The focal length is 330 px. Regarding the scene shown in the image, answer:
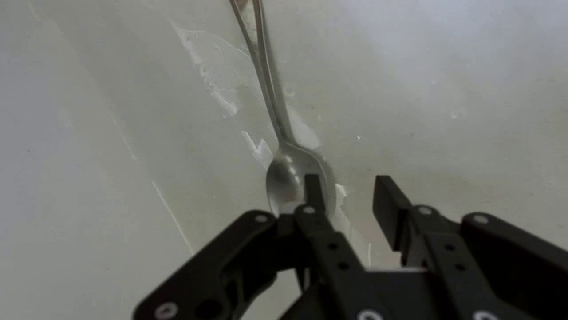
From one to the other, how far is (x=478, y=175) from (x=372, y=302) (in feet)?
0.513

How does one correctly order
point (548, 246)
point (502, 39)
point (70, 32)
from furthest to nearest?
point (70, 32), point (502, 39), point (548, 246)

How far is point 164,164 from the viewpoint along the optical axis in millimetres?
247

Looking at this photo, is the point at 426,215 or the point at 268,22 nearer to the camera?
the point at 426,215

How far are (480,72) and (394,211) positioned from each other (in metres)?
0.109

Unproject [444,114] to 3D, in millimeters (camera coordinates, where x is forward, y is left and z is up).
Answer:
(195, -94, 28)

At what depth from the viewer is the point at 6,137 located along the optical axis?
20.3 cm

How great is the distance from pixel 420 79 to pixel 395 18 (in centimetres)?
3.9

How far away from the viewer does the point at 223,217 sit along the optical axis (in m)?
0.243

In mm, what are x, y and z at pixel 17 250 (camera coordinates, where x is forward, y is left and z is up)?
(201, 166, -55)

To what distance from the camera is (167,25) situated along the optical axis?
0.774ft

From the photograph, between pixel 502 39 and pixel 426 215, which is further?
pixel 502 39

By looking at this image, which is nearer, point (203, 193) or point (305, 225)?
point (305, 225)

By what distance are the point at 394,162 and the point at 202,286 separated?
155 millimetres

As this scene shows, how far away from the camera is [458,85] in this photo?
0.624 feet

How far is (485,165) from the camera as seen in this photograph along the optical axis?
0.632ft

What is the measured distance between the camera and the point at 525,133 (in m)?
0.183

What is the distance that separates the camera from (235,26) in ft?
0.733

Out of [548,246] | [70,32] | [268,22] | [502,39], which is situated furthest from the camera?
[70,32]

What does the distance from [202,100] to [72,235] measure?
123mm

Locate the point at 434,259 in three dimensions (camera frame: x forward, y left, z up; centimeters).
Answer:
(9.1, -4.1, -2.8)

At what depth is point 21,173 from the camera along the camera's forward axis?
0.204m

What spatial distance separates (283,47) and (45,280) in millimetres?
211
